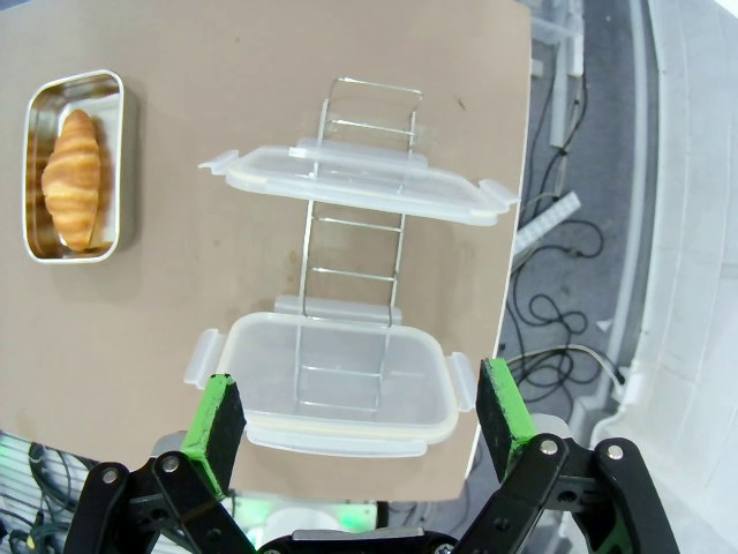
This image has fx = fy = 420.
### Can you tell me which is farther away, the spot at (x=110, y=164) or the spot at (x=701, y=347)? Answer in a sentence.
For the spot at (x=110, y=164) versus the spot at (x=701, y=347), the deeper object is the spot at (x=701, y=347).

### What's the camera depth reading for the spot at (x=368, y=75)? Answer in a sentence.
Measured from the camera, the spot at (x=368, y=75) is 37.8 centimetres away.

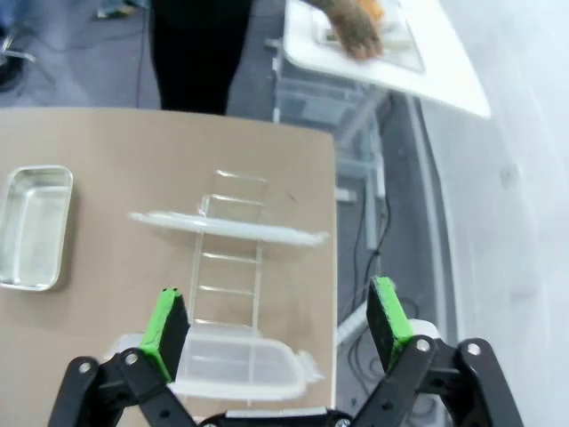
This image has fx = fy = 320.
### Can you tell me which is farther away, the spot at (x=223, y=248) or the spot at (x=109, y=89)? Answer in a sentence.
For the spot at (x=223, y=248) versus the spot at (x=109, y=89), the deeper object is the spot at (x=109, y=89).

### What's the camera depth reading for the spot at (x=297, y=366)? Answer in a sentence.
Measured from the camera, the spot at (x=297, y=366) is 33.8 centimetres away.

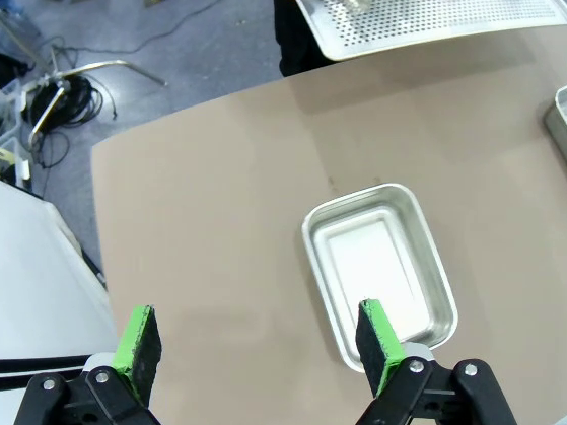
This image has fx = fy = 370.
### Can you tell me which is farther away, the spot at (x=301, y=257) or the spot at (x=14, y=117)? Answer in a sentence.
For the spot at (x=301, y=257) versus the spot at (x=14, y=117), the deeper object is the spot at (x=14, y=117).

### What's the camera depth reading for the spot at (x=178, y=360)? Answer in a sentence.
Measured from the camera, the spot at (x=178, y=360) is 41.3 centimetres away.

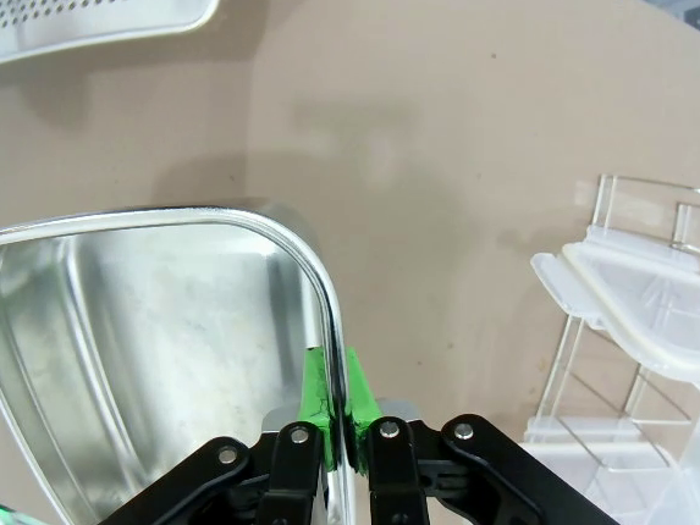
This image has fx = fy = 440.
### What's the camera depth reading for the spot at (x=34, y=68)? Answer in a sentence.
Measured from the camera, the spot at (x=34, y=68) is 27.1 centimetres away.

